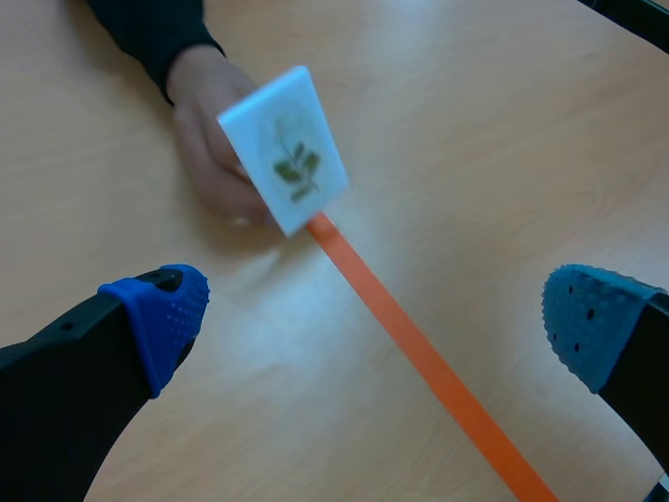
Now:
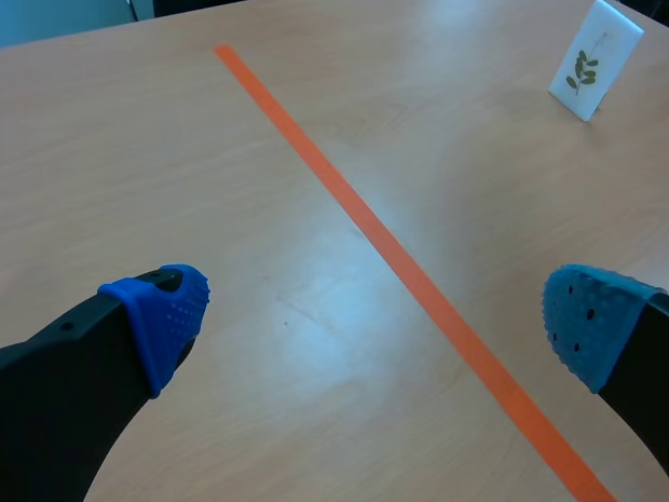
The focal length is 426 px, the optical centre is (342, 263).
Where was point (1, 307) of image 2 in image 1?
out of view
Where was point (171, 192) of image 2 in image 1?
[94, 175]
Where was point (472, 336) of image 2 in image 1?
[403, 318]
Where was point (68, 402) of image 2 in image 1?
on the gripper
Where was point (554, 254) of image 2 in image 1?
[488, 236]
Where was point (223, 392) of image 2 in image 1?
hidden
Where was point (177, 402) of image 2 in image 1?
hidden
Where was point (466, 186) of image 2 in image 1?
[404, 169]
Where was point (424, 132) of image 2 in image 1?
[364, 114]
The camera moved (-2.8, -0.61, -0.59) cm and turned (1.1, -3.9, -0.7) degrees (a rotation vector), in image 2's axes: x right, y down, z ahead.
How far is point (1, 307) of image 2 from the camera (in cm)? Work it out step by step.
Match in image 1: out of view, so can't triangulate
Estimated depth ≈ 28.2 cm
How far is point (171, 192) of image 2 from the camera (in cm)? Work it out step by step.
Match in image 1: (94, 175)
Lens distortion: small
Without the rotation = (94, 175) rotated by (-1.1, 3.9, 0.7) degrees = (133, 184)
Parallax in x = 133 − 171 = -38 px
Pixels from centre = 133 − 342 = -209 px
Depth = (focal length × move right − pixels from centre × move ahead) / parallax = (426 × (-2.8) − (-209) × (-0.59)) / (-38) = (-1192.8 − 123.31) / (-38) = -1316.11 / (-38) = 34.6 cm
